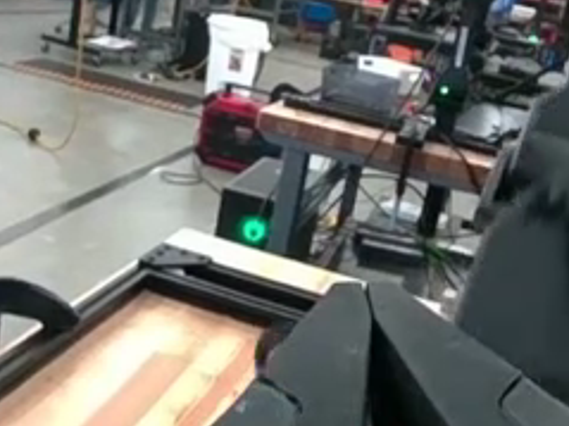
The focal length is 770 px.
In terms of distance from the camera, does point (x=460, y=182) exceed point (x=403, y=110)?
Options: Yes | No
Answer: No
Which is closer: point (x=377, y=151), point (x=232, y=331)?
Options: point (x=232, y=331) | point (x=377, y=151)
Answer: point (x=232, y=331)
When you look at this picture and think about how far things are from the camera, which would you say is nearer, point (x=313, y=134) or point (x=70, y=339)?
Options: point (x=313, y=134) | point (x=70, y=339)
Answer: point (x=70, y=339)
